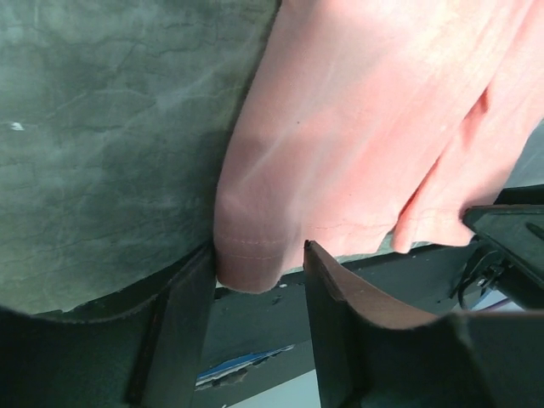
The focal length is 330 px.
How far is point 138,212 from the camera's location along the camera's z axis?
0.400 feet

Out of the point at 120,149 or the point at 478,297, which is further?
the point at 478,297

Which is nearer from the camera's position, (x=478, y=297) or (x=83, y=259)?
(x=83, y=259)

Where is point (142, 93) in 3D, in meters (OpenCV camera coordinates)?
(-0.038, -0.034, 0.099)

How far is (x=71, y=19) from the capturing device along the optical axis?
0.081m

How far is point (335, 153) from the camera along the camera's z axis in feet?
0.476

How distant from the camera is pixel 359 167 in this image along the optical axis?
0.164 metres

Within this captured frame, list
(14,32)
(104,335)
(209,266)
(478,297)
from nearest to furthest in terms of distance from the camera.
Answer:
(104,335)
(14,32)
(209,266)
(478,297)

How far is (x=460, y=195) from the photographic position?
8.62 inches

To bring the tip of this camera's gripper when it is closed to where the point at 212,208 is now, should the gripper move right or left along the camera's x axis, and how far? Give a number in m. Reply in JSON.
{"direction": "left", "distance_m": 0.018}

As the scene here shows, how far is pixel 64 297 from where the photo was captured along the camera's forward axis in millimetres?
127

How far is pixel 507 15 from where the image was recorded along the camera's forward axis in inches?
5.75

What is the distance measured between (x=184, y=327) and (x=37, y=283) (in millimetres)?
62

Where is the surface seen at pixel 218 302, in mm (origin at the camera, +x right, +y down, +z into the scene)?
(-27, 50, 172)

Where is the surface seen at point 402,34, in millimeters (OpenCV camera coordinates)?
(50, -65, 125)

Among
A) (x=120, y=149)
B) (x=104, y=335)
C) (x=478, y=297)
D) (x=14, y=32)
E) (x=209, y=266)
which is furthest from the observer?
(x=478, y=297)

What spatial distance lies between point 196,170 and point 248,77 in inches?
1.50

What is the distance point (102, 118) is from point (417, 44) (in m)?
0.122

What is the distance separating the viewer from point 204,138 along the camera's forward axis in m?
0.118

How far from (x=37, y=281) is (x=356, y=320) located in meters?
0.114

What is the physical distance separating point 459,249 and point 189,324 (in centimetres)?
28.9

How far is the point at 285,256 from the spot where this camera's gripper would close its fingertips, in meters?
0.013

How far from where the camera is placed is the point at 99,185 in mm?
109

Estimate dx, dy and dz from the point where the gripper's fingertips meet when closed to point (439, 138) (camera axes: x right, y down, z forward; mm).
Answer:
(95, -53, 24)

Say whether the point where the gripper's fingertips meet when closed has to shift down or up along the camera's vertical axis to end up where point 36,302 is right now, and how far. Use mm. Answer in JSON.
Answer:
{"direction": "down", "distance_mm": 18}
